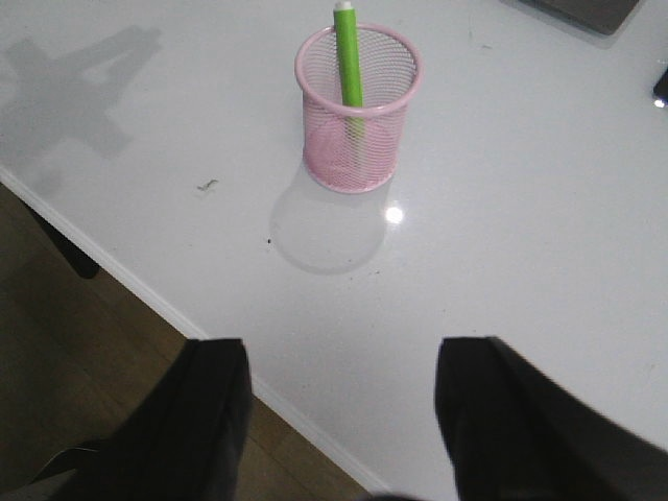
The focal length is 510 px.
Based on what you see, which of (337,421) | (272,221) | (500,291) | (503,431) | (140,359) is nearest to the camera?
(503,431)

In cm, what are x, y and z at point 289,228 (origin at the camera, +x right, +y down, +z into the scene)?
(-3.3, -0.8, 40.7)

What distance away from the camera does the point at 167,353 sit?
1.155 m

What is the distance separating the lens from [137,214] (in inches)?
16.15

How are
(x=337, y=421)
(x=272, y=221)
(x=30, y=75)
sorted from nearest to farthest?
(x=337, y=421) < (x=272, y=221) < (x=30, y=75)

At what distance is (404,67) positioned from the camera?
0.374 m

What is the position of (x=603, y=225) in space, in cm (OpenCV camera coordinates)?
(21.8, -1.0, 41.4)

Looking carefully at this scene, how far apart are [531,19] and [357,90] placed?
26.6cm

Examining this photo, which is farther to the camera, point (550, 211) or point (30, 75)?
point (30, 75)

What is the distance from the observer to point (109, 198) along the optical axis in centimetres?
41.7

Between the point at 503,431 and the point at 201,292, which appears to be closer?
the point at 503,431

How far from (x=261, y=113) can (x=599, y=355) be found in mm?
334

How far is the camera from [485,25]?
1.737ft

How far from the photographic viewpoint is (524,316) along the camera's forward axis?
375mm

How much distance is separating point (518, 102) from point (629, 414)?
27.9cm

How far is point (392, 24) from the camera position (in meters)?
0.528

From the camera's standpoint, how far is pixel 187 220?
1.339ft

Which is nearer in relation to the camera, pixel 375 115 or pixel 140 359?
pixel 375 115

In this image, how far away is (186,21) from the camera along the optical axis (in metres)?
0.522

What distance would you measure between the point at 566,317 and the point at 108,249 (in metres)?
0.345

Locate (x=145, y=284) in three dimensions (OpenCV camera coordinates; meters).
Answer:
(-0.137, 0.034, 0.381)

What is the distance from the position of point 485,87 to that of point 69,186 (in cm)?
37.8

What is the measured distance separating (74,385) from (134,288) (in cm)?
88.6
